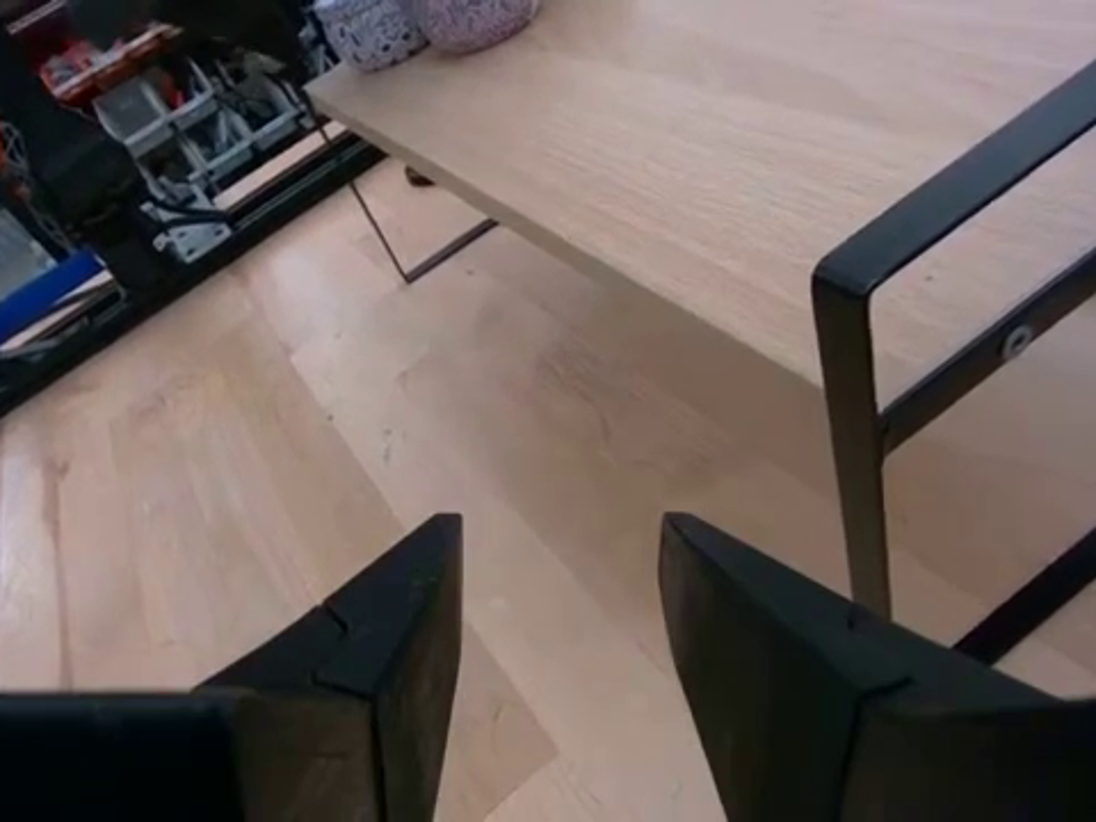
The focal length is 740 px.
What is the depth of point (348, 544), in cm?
37.4
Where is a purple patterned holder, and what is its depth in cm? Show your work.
Pixel: (373, 33)
Endpoints: (327, 35), (421, 35)
Size in pixels = 421 - 327 = 94 px
Actual size ≈ 5.1 cm
Distance = focal length * actual size / size in pixels = 740 * 5.1 / 94 = 40.1 cm
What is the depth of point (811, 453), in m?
0.30
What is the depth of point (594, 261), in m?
0.20
